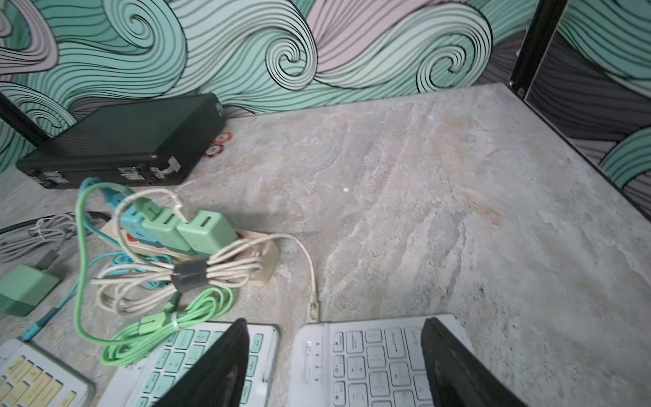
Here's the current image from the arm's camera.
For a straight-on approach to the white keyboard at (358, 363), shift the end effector 0.9 inches to the right and 4.5 inches down.
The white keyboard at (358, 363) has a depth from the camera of 7.6 inches.
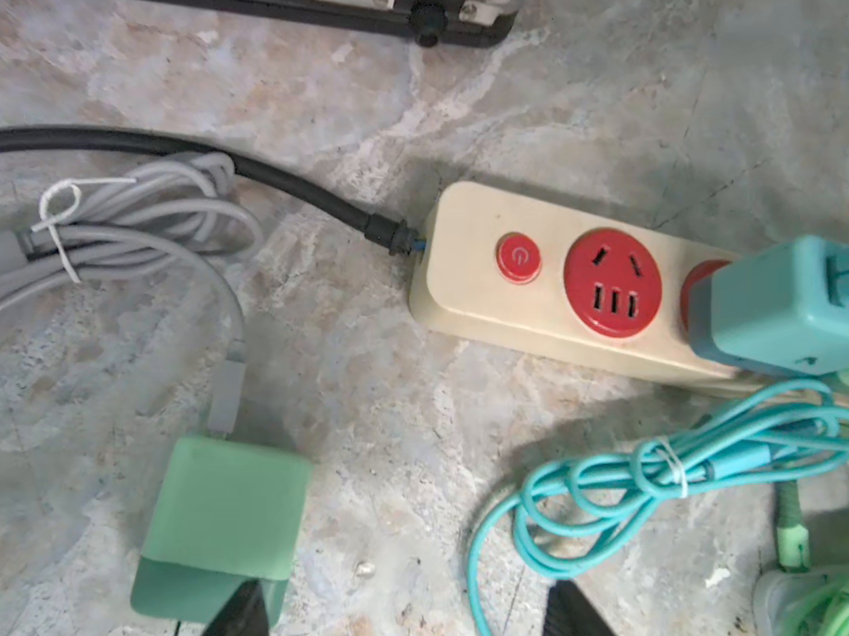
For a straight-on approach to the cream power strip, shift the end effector 1.9 inches to the right and 0.3 inches up.
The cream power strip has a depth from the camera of 7.4 inches.
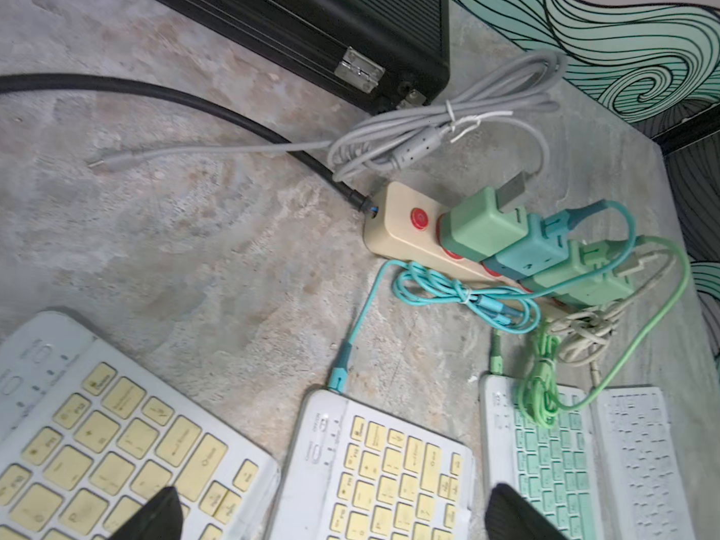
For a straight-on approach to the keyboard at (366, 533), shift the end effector 0.8 inches to the right and 5.2 inches down.
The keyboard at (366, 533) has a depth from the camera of 8.6 inches.
